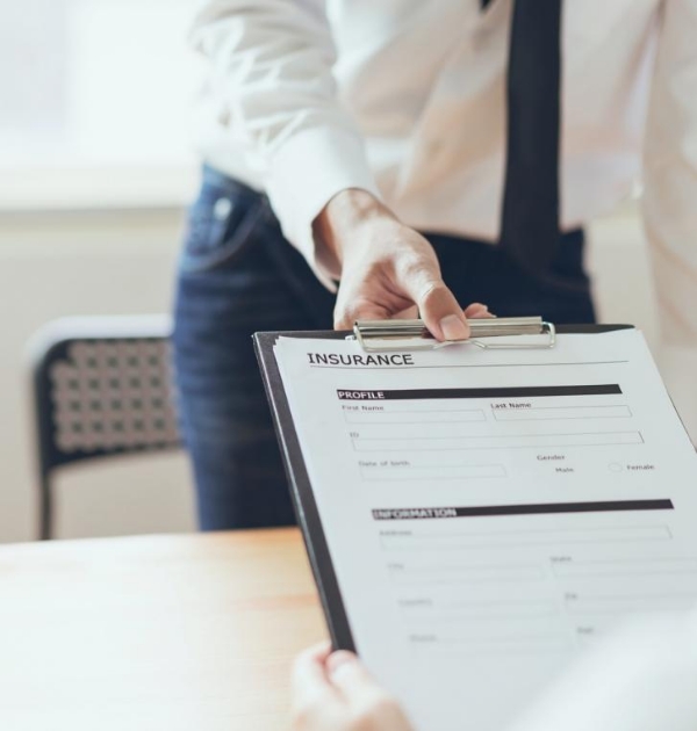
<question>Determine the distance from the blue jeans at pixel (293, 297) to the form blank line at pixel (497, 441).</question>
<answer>Close to 50.5 cm.</answer>
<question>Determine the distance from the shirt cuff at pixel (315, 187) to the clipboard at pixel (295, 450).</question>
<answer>Close to 32.7 cm.</answer>
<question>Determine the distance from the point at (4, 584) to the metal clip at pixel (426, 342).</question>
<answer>Close to 38.9 cm.</answer>
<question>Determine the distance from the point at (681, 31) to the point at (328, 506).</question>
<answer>Close to 59.9 cm.</answer>
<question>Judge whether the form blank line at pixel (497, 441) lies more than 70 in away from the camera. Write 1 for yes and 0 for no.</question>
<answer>0</answer>
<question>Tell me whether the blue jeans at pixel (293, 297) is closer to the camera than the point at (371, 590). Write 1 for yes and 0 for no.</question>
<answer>0</answer>
